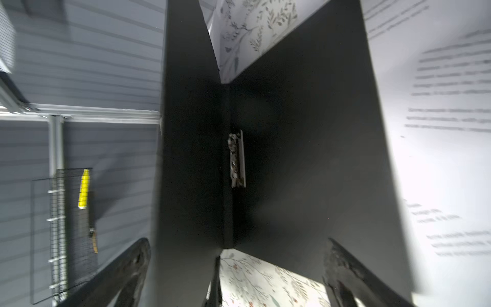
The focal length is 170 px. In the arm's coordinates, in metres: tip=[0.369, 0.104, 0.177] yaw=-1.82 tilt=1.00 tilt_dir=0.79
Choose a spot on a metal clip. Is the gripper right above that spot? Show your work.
Metal clip: pixel (238, 160)
Where the gripper would land: (352, 193)
Gap right in the picture ≈ -0.196 m
Gap up in the picture ≈ 0.023 m
Picture right, in the arm's axes = (cos(yaw), sin(yaw)) = (cos(-1.82), sin(-1.82)) = (-0.247, -0.969)
Picture up, in the arm's axes = (-sin(yaw), cos(yaw)) = (0.969, -0.247)
Move = gap right · picture right + gap up · picture up = -0.196 · (-0.247, -0.969) + 0.023 · (0.969, -0.247) = (0.071, 0.184) m
New position = tip + move = (0.369, 0.104) + (0.071, 0.184) = (0.440, 0.288) m
Length of the move = √(0.071² + 0.184²) = 0.197 m
Lined up (within 0.02 m)? 0.197 ≥ 0.02, so no
